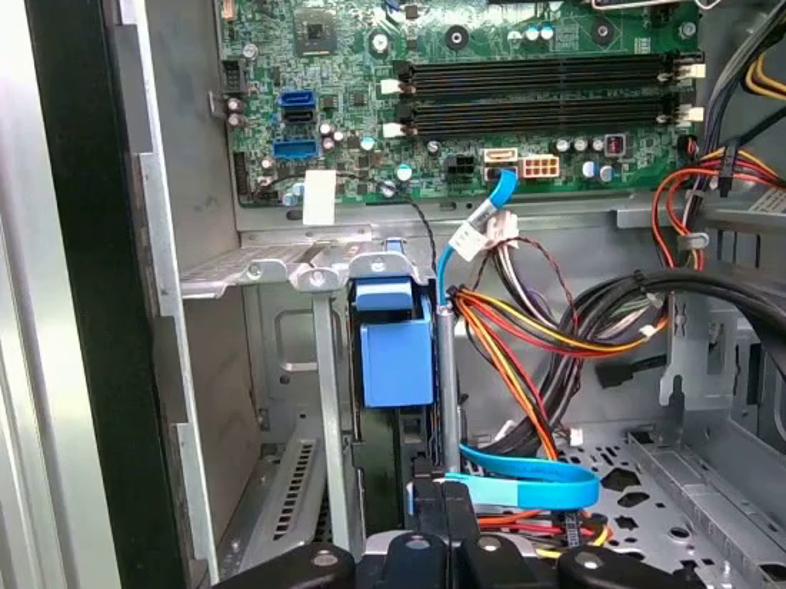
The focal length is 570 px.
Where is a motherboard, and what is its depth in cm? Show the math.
Location: (415, 67)
Edge pixels: (222, 73), (697, 57)
Size in pixels = √((697 − 222)² + (73 − 57)²) = 475 px
Real size ≈ 24.0 cm
Depth = focal length × real size ÷ size in pixels = 570 × 24.0 ÷ 475 = 28.8 cm
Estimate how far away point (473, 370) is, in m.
0.34
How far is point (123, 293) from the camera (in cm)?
15.1
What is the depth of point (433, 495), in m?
0.15
